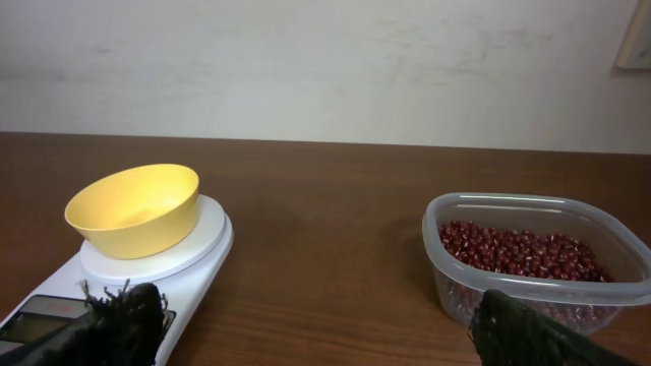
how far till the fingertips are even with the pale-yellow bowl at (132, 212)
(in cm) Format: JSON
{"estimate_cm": 24.3}
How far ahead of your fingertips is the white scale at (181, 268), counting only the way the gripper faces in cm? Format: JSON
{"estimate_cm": 17.2}
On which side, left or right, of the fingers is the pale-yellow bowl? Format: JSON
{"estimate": "left"}
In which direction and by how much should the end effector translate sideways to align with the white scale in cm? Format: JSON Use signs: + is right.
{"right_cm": -13.2}
